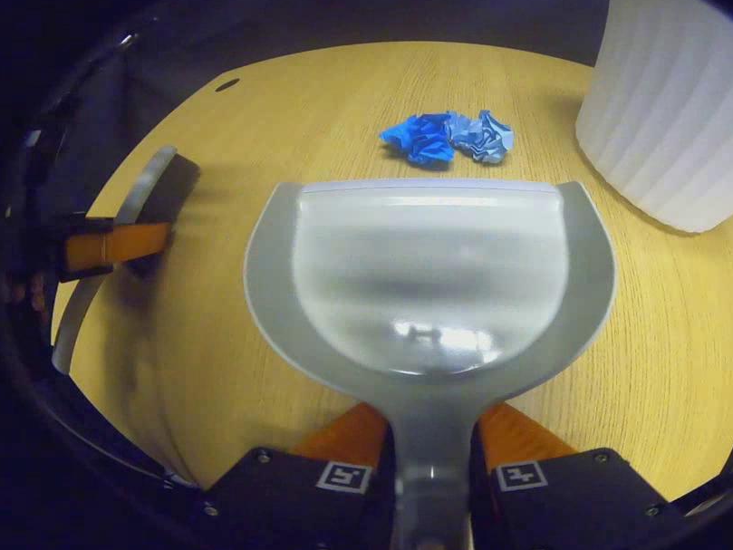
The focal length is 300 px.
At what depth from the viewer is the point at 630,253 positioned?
6.54 inches

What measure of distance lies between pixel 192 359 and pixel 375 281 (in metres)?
0.17

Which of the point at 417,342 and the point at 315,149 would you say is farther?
the point at 315,149

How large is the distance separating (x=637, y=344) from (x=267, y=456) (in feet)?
0.75

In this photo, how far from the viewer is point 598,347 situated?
0.15 metres

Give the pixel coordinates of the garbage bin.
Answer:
(689,108)

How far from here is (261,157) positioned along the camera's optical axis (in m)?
0.28

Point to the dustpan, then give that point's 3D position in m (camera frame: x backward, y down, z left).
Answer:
(428, 275), at (-0.163, 0.000, -0.034)

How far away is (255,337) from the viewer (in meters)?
0.20

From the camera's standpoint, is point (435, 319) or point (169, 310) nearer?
point (435, 319)

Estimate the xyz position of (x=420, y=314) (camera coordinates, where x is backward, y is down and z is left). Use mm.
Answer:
(-156, 24, -29)

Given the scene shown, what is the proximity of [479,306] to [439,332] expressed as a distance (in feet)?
0.09

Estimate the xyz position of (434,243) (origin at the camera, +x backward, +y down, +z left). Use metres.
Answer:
(-0.168, -0.021, -0.039)

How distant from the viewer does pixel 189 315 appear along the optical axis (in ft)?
0.71

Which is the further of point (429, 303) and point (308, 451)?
point (429, 303)

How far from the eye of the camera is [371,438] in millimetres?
97

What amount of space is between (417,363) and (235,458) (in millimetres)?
163

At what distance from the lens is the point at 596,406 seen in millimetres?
129

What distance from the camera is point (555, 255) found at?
0.15 meters

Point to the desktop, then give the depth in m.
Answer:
(668,334), 0.132 m

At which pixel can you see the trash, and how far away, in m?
(448,138), 0.232 m
